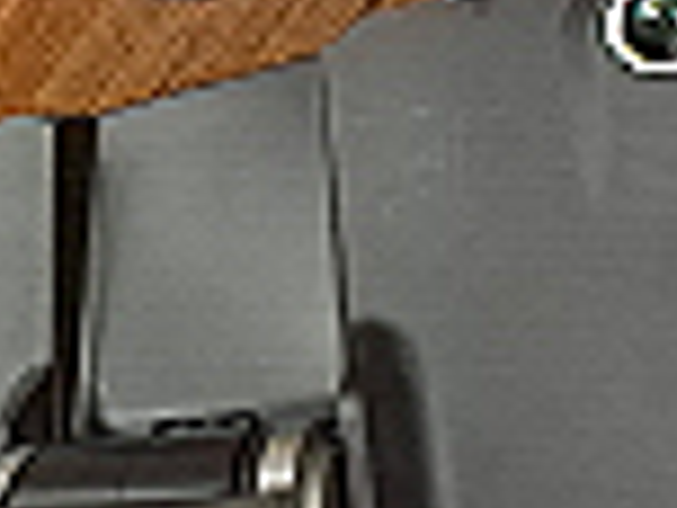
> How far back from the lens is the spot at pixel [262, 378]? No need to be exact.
about 0.46 meters
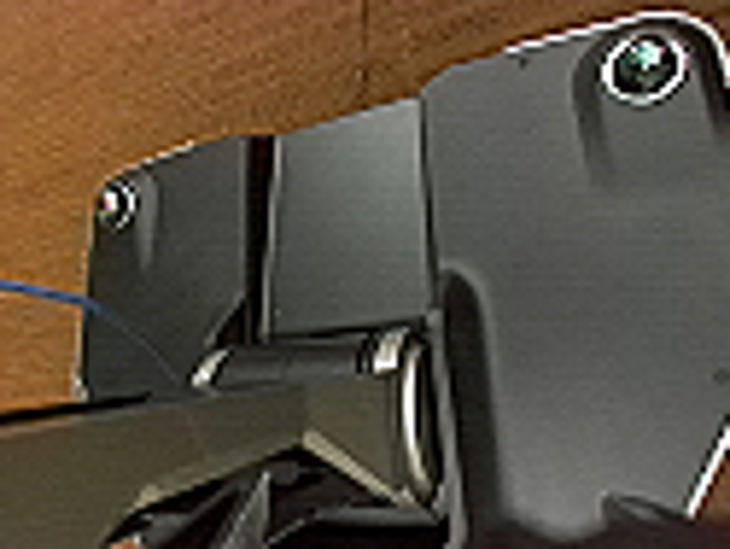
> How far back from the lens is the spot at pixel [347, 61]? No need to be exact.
about 0.77 meters
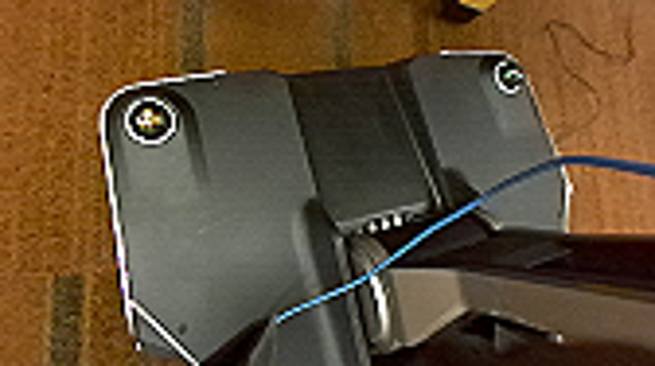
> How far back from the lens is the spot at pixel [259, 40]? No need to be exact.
about 0.75 meters
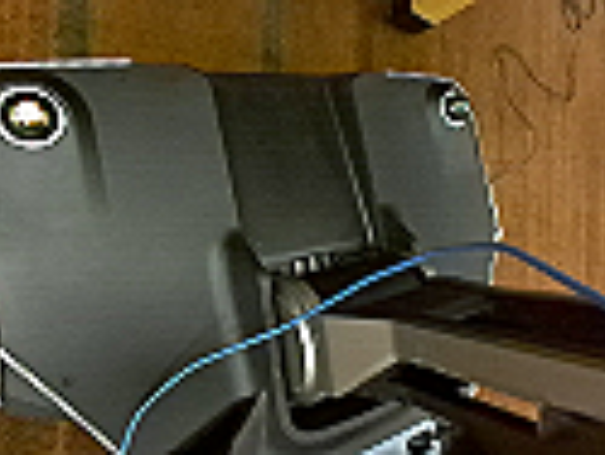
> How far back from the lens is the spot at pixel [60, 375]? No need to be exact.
about 0.41 meters
